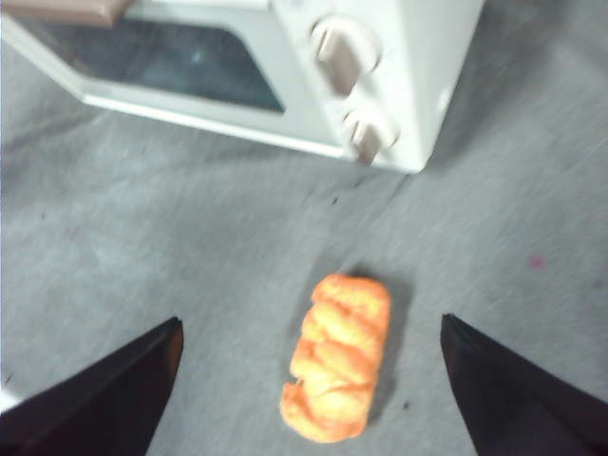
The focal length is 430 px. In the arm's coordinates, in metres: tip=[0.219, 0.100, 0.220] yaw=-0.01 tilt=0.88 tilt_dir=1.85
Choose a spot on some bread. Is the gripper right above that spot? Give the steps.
Bread: pixel (336, 360)
Going straight down, the gripper lands at: (405, 395)
Offset right in the image ≈ -0.036 m
Offset up in the image ≈ 0.018 m
Image right, in the arm's axes = (cos(yaw), sin(yaw)) = (cos(-0.01), sin(-0.01)) = (1.000, -0.010)
Image up, in the arm's axes = (-sin(yaw), cos(yaw)) = (0.010, 1.000)
Move = offset right · image right + offset up · image up = -0.036 · (1.000, -0.010) + 0.018 · (0.010, 1.000) = (-0.036, 0.018) m
Goal = tip + move = (0.219, 0.100) + (-0.036, 0.018) = (0.183, 0.118) m
Length of the move = √((-0.036)² + 0.018²) = 0.040 m
Lined up (within 0.02 m)? 0.040 ≥ 0.02, so no
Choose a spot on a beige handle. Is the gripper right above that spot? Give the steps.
Beige handle: pixel (89, 14)
Going straight down, the gripper lands at: (405, 395)
Offset right in the image ≈ -0.123 m
Offset up in the image ≈ 0.174 m
Image right, in the arm's axes = (cos(yaw), sin(yaw)) = (cos(-0.01), sin(-0.01)) = (1.000, -0.010)
Image up, in the arm's axes = (-sin(yaw), cos(yaw)) = (0.010, 1.000)
Move = offset right · image right + offset up · image up = -0.123 · (1.000, -0.010) + 0.174 · (0.010, 1.000) = (-0.121, 0.175) m
Goal = tip + move = (0.219, 0.100) + (-0.121, 0.175) = (0.098, 0.275) m
Length of the move = √((-0.121)² + 0.175²) = 0.213 m
Lined up (within 0.02 m)? 0.213 ≥ 0.02, so no
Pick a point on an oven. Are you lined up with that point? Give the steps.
Oven: pixel (349, 80)
Going straight down, the gripper lands at: (405, 395)
Offset right in the image ≈ 0.005 m (measured in the arm's xy plane; from this camera angle, the point appears left of the landing spot)
Offset up in the image ≈ 0.135 m
Image right, in the arm's axes = (cos(yaw), sin(yaw)) = (cos(-0.01), sin(-0.01)) = (1.000, -0.010)
Image up, in the arm's axes = (-sin(yaw), cos(yaw)) = (0.010, 1.000)
Move = offset right · image right + offset up · image up = 0.005 · (1.000, -0.010) + 0.135 · (0.010, 1.000) = (0.006, 0.135) m
Goal = tip + move = (0.219, 0.100) + (0.006, 0.135) = (0.225, 0.235) m
Length of the move = √(0.006² + 0.135²) = 0.135 m
Lined up (within 0.02 m)? 0.135 ≥ 0.02, so no
